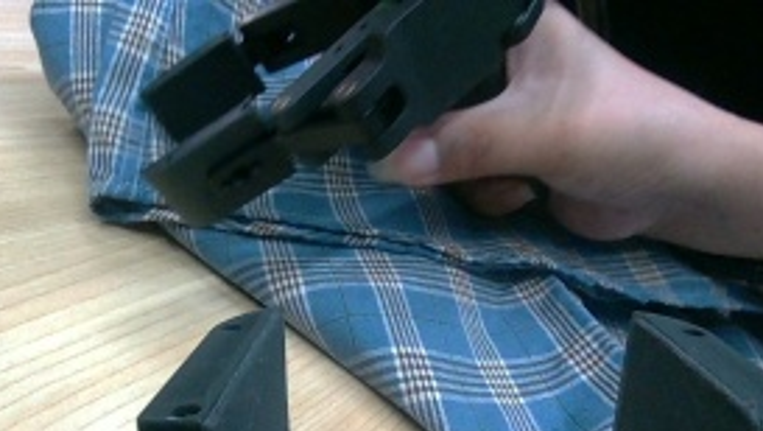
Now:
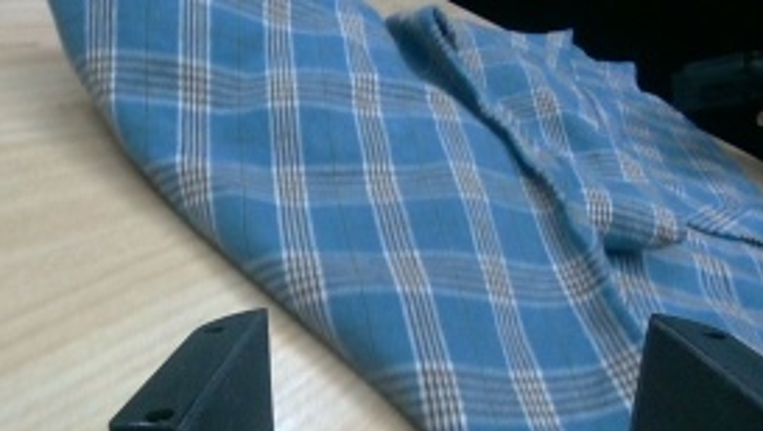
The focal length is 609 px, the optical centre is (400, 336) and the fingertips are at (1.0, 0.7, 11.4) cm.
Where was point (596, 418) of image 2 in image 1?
[556, 395]
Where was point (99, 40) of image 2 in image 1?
[83, 63]
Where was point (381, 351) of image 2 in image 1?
[359, 337]
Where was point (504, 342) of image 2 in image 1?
[469, 335]
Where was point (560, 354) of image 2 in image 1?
[519, 345]
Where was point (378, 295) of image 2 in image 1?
[354, 290]
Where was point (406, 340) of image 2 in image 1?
[382, 327]
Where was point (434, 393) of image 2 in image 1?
[410, 373]
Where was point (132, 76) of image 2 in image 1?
[110, 98]
